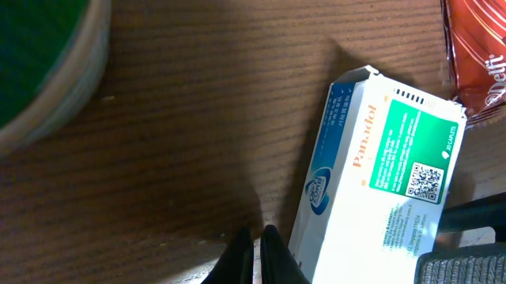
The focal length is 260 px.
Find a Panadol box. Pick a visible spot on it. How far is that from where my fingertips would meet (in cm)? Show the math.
Where the fingertips would meet: pixel (252, 233), depth ~ 9.5 cm
Panadol box: pixel (385, 153), depth ~ 9.4 cm
Ahead = object depth - fingertip depth = 9.4 - 9.5 = -0.1 cm
Right of the fingertips ~ 4.9 cm
Down from the fingertips ~ -3.0 cm
Total distance = sqrt(ahead**2 + right**2 + down**2) = sqrt((-0.1)**2 + 4.9**2 + (-3.0)**2) = 5.7 cm
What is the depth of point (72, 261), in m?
0.08
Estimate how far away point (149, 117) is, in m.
0.08
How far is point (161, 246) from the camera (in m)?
0.09
